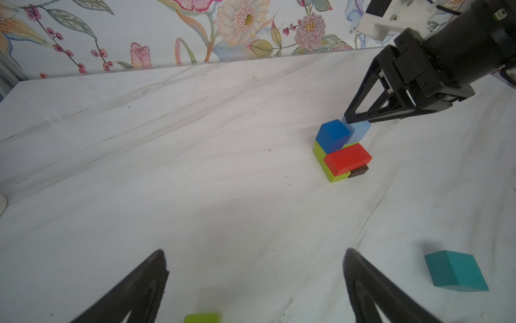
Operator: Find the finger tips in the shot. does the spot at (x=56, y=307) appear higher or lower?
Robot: Lower.
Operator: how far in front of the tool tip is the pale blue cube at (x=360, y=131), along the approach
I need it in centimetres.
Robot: Approximately 18.5 cm.
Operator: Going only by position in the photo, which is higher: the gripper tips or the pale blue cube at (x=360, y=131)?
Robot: The pale blue cube at (x=360, y=131).
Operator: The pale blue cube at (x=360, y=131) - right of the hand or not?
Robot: yes
